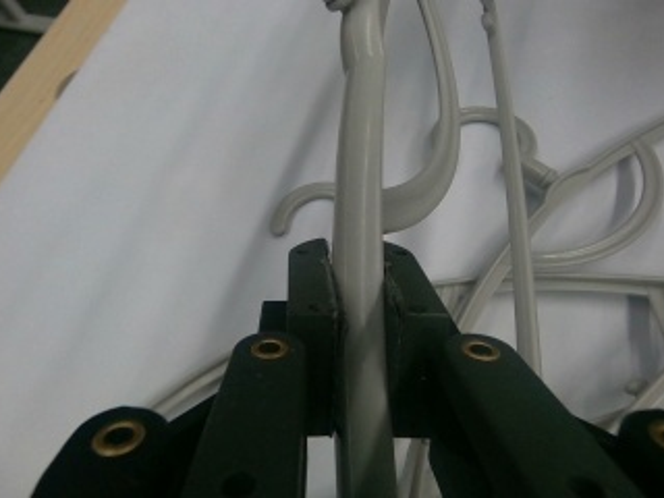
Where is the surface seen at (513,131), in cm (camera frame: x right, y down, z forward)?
(11.7, -7.6, 29.8)

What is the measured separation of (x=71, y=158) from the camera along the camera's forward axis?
1.140ft

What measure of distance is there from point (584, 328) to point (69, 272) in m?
0.324

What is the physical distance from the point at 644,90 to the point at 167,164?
332 mm

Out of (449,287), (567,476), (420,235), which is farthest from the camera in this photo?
(420,235)

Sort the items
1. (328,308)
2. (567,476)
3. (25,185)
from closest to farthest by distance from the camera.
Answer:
(567,476) → (328,308) → (25,185)

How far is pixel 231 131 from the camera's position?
1.107 ft

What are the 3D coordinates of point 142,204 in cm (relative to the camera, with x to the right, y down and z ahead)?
(-13.8, -3.2, 31.9)

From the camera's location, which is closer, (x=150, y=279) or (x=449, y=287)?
(x=449, y=287)

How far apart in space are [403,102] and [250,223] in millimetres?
141

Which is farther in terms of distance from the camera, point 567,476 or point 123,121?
point 123,121

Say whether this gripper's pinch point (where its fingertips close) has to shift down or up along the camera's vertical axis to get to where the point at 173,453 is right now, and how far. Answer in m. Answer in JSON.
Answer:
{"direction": "down", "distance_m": 0.020}

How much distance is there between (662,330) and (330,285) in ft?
0.691

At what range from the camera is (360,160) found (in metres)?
0.101

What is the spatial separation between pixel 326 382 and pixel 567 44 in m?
0.344

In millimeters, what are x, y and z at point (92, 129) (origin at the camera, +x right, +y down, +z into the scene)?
(-197, -98, 358)

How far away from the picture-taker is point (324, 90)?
342mm

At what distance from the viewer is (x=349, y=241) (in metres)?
0.095

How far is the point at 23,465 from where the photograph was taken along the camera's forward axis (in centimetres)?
25.1

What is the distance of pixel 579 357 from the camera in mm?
242

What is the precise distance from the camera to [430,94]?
0.328 metres

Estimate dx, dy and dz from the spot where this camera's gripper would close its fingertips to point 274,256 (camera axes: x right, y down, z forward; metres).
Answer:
(-0.040, -0.003, 0.174)

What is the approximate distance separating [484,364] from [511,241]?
8.41 inches

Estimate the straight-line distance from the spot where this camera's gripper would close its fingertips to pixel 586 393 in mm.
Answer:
186

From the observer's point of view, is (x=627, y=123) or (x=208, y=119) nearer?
(x=627, y=123)

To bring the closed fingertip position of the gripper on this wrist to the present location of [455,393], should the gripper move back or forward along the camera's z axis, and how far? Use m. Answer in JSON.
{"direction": "back", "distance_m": 0.046}

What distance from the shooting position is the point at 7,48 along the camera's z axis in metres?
1.513
